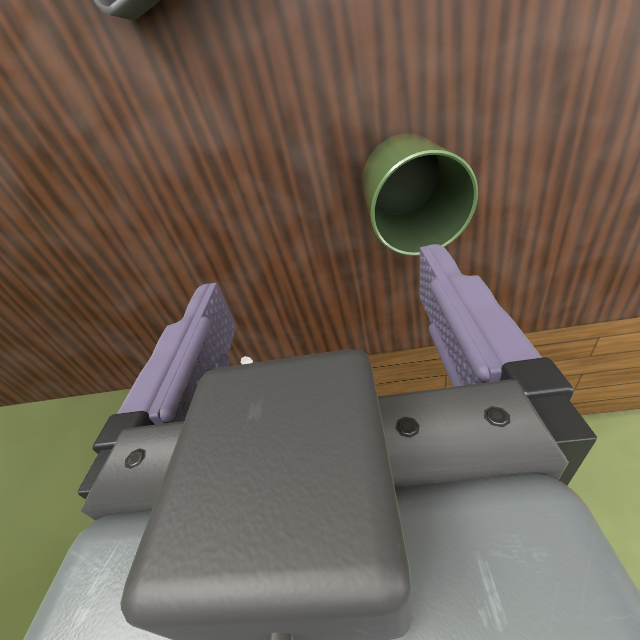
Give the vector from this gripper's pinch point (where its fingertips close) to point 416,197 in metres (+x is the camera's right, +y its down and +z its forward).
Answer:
(0.098, -0.110, 0.170)

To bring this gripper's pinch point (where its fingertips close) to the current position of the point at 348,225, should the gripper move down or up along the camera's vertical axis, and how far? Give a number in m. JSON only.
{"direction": "up", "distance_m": 0.088}

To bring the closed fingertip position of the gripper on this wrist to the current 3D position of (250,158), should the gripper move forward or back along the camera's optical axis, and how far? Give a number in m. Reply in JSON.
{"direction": "forward", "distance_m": 0.151}

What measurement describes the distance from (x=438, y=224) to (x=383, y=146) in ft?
0.28

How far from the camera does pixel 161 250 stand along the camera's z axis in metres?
0.37

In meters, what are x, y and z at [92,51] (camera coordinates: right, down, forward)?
(-0.183, -0.216, 0.259)

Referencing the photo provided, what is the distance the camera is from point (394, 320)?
43.4 centimetres

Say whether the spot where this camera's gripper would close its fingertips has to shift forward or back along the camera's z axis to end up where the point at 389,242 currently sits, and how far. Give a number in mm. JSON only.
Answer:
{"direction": "forward", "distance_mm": 118}

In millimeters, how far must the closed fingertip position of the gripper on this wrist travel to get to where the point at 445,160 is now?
206

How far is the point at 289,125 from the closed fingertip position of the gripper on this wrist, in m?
0.21

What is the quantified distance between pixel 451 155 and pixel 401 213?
0.11 m

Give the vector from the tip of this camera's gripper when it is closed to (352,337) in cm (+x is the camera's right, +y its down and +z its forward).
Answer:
(4.6, 4.0, 29.5)

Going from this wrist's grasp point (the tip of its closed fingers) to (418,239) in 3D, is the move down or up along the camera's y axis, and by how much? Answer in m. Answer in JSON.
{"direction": "up", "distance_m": 0.058}

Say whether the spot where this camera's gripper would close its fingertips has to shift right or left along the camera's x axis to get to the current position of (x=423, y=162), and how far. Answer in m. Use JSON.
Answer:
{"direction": "right", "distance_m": 0.098}

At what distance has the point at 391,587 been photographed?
0.03 m

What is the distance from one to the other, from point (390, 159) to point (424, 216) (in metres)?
0.09

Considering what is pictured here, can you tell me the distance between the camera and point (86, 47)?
0.26m

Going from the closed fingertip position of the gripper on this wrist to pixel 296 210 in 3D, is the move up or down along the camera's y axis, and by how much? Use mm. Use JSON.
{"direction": "up", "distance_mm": 101}

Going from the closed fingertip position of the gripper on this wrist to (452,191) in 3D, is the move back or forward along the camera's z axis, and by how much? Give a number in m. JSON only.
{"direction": "forward", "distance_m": 0.128}

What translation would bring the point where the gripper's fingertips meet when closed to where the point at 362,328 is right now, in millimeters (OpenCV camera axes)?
(58, 27, 285)
